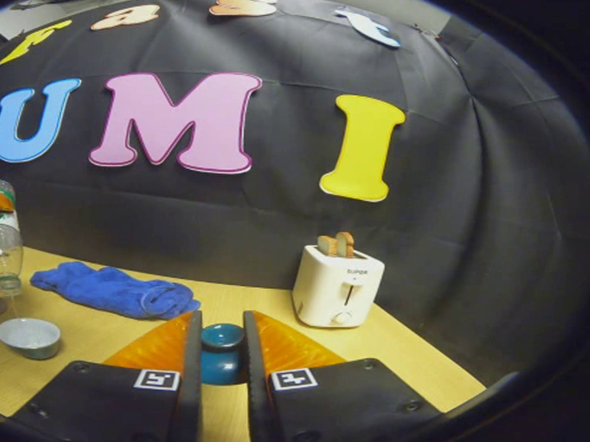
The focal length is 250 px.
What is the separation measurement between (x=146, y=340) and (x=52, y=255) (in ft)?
2.12

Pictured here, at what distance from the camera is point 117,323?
0.26 meters

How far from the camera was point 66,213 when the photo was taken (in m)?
0.39

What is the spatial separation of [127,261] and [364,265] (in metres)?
0.51

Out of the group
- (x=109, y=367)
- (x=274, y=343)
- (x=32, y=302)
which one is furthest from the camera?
(x=32, y=302)

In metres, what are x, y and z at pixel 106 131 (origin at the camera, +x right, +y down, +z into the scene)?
(-0.391, -0.241, 0.376)

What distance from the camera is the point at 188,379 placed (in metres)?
0.06

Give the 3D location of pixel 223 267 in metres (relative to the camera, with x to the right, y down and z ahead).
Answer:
(-0.160, 0.121, 0.526)

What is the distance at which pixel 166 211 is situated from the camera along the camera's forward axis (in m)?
0.46

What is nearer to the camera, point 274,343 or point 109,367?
point 109,367

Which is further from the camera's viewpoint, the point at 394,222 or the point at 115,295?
the point at 394,222

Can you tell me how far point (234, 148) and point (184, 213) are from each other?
0.618 ft

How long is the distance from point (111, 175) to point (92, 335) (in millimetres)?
389

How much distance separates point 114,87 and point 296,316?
0.70 m

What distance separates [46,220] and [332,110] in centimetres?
79.6

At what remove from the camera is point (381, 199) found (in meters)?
0.57

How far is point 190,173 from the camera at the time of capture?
45.7 cm

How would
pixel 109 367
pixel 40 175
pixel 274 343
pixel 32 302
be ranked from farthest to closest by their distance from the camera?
pixel 40 175 > pixel 32 302 > pixel 274 343 > pixel 109 367

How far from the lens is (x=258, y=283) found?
1.825ft

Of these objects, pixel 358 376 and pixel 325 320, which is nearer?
pixel 358 376

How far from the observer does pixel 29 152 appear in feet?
0.99

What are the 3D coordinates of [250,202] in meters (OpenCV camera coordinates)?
(-0.092, -0.045, 0.502)

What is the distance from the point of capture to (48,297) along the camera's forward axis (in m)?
0.23
